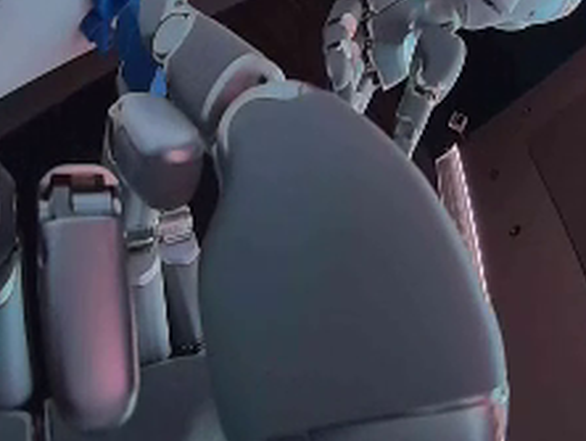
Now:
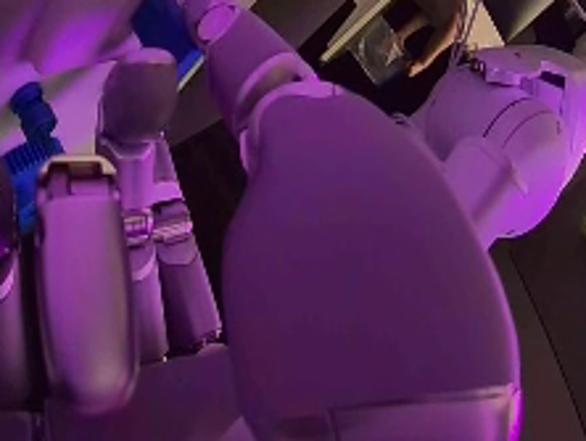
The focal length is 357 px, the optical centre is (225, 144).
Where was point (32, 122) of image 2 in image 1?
out of view
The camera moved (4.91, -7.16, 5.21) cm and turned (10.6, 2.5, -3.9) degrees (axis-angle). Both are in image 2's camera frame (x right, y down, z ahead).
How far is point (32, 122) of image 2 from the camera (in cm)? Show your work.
Match in image 1: out of view, so can't triangulate
Depth by eye ~ 12.5 cm
